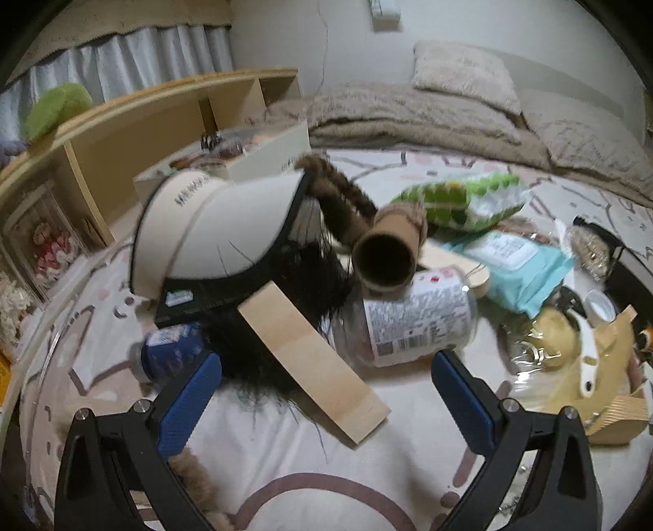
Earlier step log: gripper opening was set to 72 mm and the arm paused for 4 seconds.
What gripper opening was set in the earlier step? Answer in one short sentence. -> The gripper opening was set to 72 mm.
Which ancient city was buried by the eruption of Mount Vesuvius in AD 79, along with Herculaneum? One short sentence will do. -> Pompeii was buried by that eruption.
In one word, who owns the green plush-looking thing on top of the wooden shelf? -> Unknown
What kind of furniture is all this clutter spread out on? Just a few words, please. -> A bed with patterned bedding
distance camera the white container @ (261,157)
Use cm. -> The camera is 35.4cm from the white container @ (261,157).
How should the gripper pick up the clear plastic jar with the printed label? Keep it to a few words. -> Gently, around its sides, without squeezing hard
